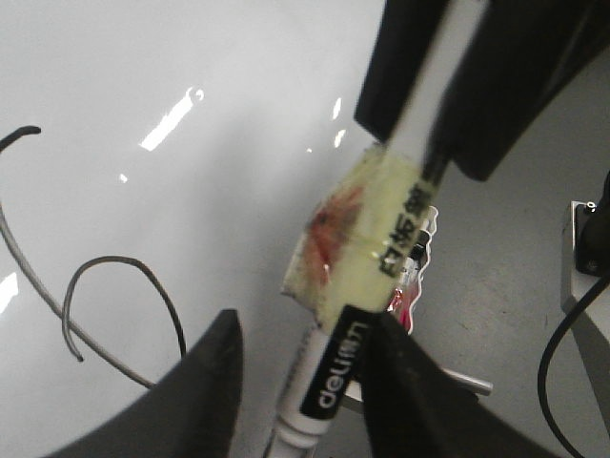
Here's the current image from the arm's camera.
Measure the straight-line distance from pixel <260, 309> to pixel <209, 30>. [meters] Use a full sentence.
Pixel <260, 309> and pixel <209, 30> sit about 0.150 m from each other.
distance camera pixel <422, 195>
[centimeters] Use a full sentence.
From the lens, pixel <422, 195> is about 9.3 cm away.
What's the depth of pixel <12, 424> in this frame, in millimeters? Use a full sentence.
Relative to the camera, pixel <12, 424> sits at a depth of 153 mm.
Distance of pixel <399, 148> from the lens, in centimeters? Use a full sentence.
Pixel <399, 148> lies at roughly 10.0 cm from the camera.
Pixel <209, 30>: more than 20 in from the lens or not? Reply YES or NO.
NO.
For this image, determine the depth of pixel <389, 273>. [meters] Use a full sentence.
Pixel <389, 273> has a depth from the camera of 0.091 m.
